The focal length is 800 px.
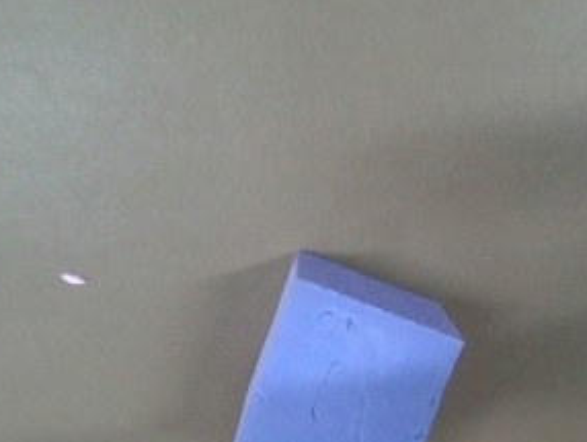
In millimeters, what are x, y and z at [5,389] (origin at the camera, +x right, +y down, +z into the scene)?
(-114, 67, 316)

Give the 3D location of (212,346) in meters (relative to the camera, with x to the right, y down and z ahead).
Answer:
(-0.031, 0.050, 0.312)

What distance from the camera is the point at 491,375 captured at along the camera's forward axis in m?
0.310

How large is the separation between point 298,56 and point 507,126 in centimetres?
8.2

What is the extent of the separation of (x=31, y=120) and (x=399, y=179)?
13.9 centimetres

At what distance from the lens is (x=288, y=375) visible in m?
0.249

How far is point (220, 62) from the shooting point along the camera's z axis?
30.1 centimetres

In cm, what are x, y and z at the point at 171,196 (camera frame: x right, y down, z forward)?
(-4.6, -0.9, 30.7)

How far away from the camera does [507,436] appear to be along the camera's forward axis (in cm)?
31.2

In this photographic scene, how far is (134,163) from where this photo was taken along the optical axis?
306 millimetres

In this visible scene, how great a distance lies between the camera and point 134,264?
0.310m

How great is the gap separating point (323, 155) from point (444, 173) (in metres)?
0.046

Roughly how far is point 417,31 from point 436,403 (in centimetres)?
13.7

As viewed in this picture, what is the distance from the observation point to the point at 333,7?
0.977 feet

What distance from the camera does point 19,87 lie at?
0.304 meters

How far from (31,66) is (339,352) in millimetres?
157

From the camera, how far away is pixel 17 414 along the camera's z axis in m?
0.317

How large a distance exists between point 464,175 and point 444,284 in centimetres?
4.2
